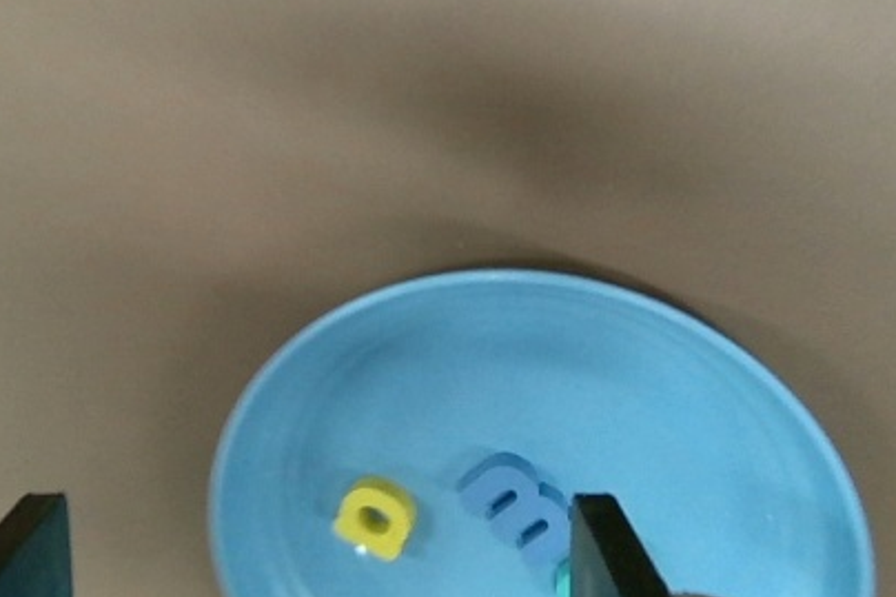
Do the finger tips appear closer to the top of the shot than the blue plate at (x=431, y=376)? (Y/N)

N

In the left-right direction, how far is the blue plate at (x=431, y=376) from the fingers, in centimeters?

right by 2.7

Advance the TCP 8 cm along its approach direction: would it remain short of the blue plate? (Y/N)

Y

